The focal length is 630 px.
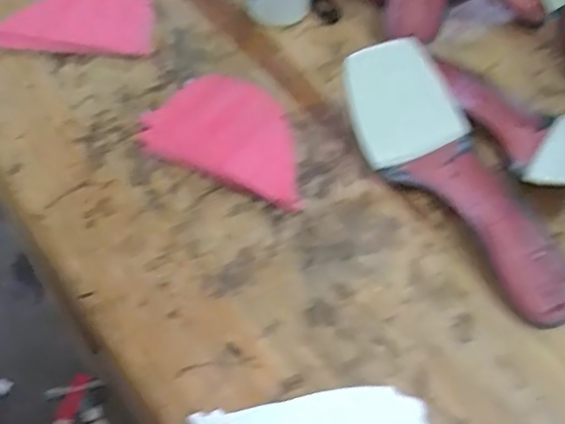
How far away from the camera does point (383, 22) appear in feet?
1.932

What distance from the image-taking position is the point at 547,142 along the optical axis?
51.3 centimetres

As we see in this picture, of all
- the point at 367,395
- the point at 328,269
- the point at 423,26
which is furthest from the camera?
the point at 423,26

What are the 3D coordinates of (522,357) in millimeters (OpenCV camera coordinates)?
(164, 99, 428)

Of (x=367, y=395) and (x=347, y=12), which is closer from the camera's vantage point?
(x=367, y=395)

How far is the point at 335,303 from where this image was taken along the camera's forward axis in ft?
1.460

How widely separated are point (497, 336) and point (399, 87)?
0.203 metres

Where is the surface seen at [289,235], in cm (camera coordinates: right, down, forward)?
(0.5, 1.8, 47.4)

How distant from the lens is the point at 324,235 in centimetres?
47.6

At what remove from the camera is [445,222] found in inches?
19.12

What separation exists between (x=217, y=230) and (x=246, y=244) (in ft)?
0.080

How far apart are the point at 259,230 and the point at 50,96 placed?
22.1cm

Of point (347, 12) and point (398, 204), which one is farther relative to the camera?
point (347, 12)

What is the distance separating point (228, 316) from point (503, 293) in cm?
19.8

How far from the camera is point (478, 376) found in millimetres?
418

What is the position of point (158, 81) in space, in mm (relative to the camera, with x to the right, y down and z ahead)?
(-110, -115, 558)

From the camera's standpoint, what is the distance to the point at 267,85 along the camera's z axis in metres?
0.562

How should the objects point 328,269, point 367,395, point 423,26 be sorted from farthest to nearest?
point 423,26, point 328,269, point 367,395

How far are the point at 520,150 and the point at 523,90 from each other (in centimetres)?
8.1

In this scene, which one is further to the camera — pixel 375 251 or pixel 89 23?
pixel 89 23

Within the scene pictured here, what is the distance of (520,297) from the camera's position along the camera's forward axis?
449mm

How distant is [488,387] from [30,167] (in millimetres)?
375

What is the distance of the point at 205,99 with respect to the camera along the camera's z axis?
20.91 inches
